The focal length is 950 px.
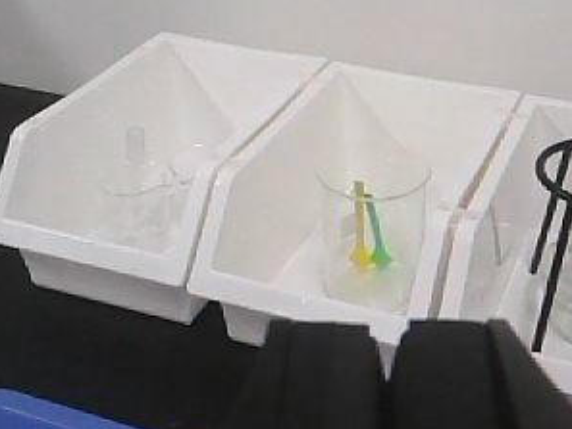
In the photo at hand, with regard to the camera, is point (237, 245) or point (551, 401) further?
point (237, 245)

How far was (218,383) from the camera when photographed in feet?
2.01

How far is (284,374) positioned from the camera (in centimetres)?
10.3

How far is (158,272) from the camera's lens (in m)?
0.61

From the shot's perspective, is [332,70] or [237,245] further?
[332,70]

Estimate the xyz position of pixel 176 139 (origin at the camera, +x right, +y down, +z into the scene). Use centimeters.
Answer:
(-9.0, -6.2, 79.8)

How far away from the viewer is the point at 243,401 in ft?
0.33

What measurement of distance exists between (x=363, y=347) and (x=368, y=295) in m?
0.56

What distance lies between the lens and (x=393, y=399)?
0.10 m

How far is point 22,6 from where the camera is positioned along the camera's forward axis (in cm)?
94.0

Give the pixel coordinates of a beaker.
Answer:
(374, 210)

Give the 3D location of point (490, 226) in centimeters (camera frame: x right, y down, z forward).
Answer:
(12.3, 0.8, 57.2)

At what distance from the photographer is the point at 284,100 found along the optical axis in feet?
2.29

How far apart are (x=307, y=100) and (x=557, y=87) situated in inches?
8.05

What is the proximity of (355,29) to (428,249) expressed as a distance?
0.983 feet

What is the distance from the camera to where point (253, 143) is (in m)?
0.64

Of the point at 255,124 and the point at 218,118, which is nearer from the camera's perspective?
the point at 255,124

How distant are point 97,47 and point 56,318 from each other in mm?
338
